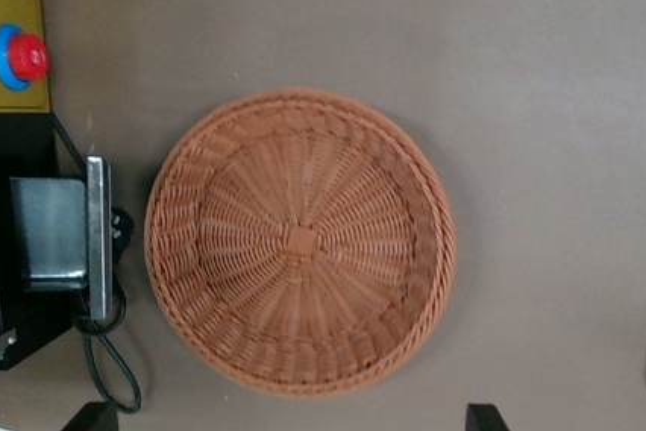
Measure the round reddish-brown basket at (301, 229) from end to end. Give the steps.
Physical size ≈ 28.8 cm
Edge pixels: (146, 242), (454, 242)
Apparent size = 454 - 146 = 308 px
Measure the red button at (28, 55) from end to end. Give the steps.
Physical size ≈ 4.0 cm
Edge pixels: (28, 34), (28, 79)
Apparent size = 79 - 34 = 45 px
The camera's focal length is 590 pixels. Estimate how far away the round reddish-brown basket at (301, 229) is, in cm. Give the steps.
Depth = focal length × physical size / apparent size = 590 × 28.8 / 308 = 55.2 cm
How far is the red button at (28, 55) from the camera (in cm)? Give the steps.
Depth = focal length × physical size / apparent size = 590 × 4.0 / 45 = 52.4 cm
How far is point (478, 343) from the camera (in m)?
0.603
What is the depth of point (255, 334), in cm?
60.6
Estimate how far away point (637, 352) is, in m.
0.589
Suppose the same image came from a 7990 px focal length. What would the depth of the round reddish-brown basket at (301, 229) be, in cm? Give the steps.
Depth = focal length × physical size / apparent size = 7990 × 28.8 / 308 = 747.1 cm
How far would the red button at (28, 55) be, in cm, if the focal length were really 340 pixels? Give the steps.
Depth = focal length × physical size / apparent size = 340 × 4.0 / 45 = 30.2 cm
